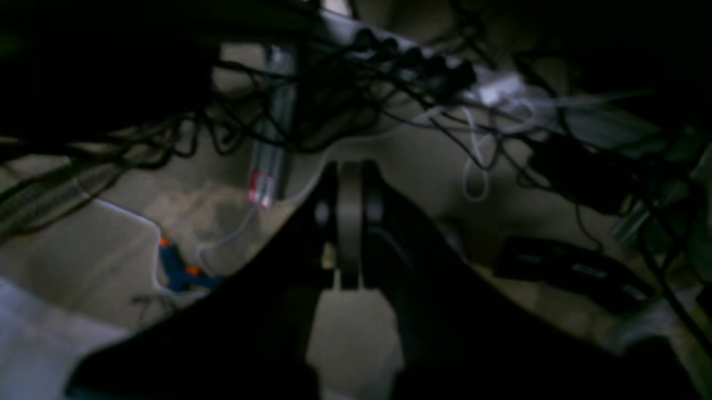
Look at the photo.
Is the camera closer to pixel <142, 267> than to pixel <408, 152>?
No
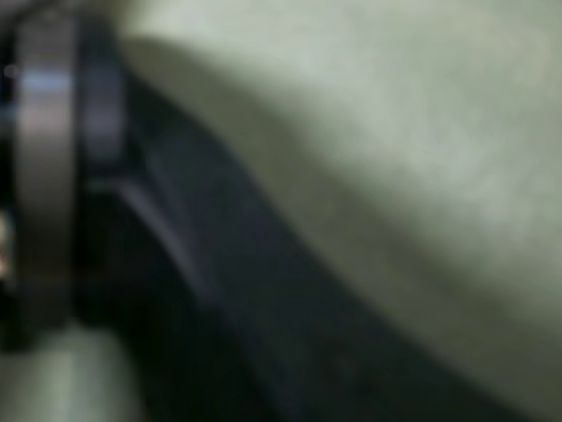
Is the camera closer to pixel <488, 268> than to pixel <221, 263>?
No
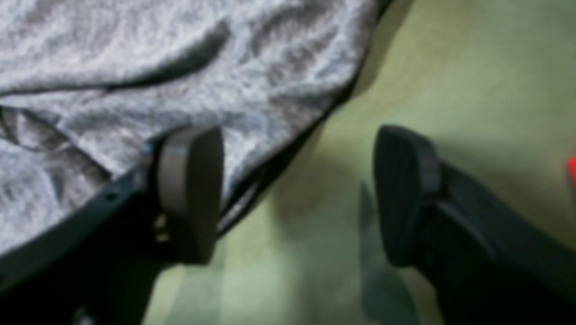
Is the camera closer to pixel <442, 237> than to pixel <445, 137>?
Yes
